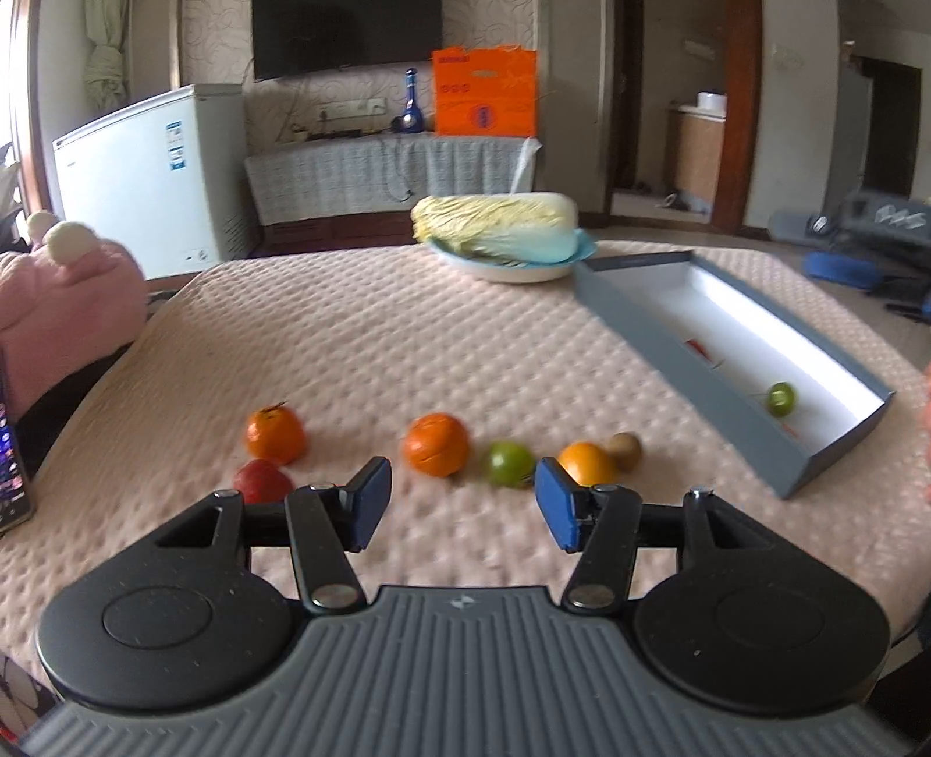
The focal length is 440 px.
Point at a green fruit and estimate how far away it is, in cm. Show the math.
Pixel: (512, 463)
Opposite edges: (507, 487), (514, 442)
Span in the image = √((514 - 507)² + (487 - 442)²) = 46 px
Actual span ≈ 2.6 cm
Distance = focal length × actual span / span in the image = 440 × 2.6 / 46 = 24.9 cm
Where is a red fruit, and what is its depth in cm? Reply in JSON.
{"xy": [260, 482], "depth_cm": 21.2}
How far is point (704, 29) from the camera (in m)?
2.410
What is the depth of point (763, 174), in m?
2.090
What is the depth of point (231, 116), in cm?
153.8
